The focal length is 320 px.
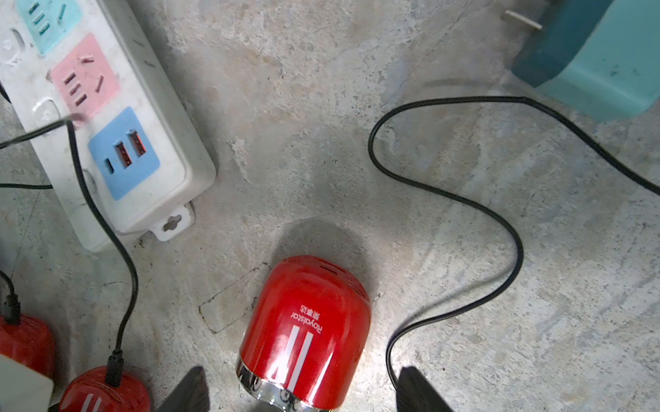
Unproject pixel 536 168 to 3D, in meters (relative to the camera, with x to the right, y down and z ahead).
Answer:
(0.095, -0.017, 0.160)

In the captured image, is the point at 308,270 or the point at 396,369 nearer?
the point at 308,270

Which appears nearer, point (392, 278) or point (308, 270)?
point (308, 270)

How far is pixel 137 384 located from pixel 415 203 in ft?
0.642

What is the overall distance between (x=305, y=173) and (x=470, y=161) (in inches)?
3.19

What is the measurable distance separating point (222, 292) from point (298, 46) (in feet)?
0.446

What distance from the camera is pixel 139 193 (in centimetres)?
15.3

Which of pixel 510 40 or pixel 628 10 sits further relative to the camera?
pixel 510 40

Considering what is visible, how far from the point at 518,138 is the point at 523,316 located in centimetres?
8.0

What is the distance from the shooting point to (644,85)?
129mm

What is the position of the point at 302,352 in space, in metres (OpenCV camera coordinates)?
(-0.013, 0.063, 0.145)

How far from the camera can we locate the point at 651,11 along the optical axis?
0.413 feet

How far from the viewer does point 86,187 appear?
0.153 metres

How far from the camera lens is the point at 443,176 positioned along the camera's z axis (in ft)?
0.539

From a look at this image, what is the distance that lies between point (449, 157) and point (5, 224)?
289 mm

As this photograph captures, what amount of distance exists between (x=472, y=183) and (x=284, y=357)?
11.9cm

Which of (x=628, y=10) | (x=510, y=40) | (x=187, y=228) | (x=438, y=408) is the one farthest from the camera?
(x=187, y=228)

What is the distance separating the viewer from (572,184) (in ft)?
0.520

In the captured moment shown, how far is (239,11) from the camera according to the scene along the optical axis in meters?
0.170

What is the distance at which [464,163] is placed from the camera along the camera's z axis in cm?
16.3

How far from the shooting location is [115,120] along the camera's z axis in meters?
0.152

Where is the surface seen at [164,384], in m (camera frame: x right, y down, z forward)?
(-0.105, 0.105, 0.190)

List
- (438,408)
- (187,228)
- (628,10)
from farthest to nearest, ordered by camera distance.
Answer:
(187,228) > (628,10) > (438,408)
